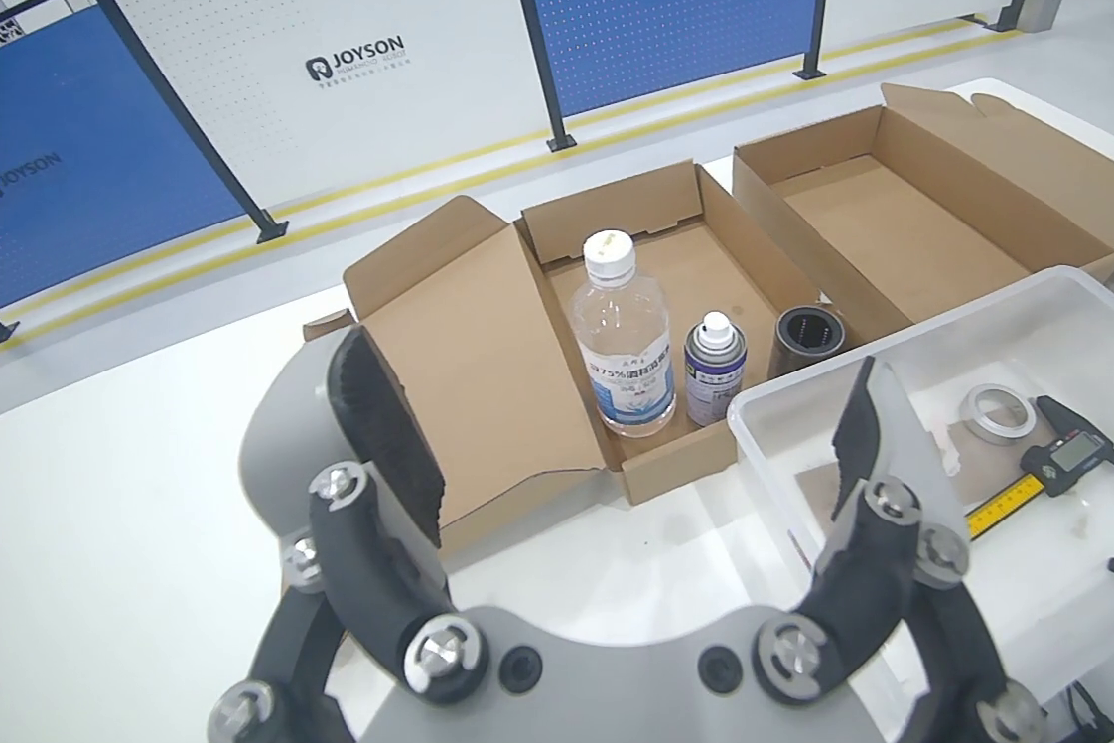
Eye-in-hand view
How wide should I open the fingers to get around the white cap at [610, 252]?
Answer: 0.030 metres
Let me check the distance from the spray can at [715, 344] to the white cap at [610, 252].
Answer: 0.103 metres
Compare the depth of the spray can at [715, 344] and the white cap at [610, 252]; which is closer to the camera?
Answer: the white cap
